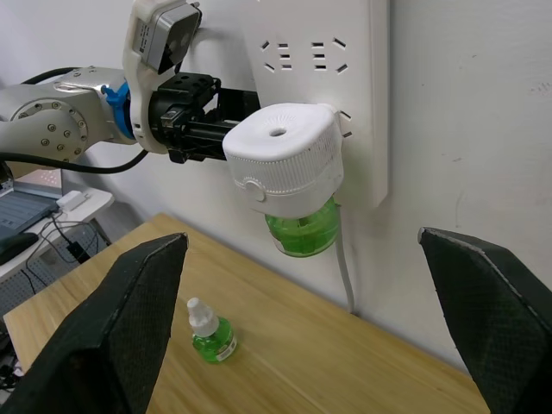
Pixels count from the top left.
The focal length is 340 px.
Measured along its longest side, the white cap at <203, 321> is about four centimetres.
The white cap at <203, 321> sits thirty-four centimetres from the camera.
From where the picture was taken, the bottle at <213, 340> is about thirty-five centimetres away.
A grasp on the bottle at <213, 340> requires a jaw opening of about four centimetres.
